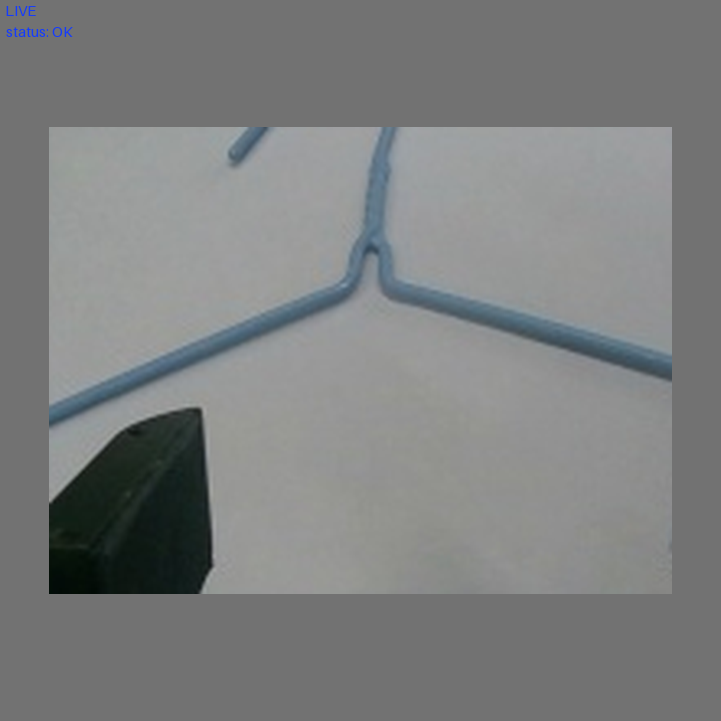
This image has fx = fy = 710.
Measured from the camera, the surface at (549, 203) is 8.6 inches away.
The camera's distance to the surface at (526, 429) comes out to 7.2 inches.
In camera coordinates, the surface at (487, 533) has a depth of 6.8 inches.
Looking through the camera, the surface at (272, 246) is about 9.3 inches away.
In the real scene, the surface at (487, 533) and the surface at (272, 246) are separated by 4.7 inches, point to point.
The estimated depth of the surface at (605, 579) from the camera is 6.3 inches.
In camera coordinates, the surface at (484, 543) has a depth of 6.7 inches.
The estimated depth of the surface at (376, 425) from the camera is 7.6 inches.
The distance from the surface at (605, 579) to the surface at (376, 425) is 2.8 inches.
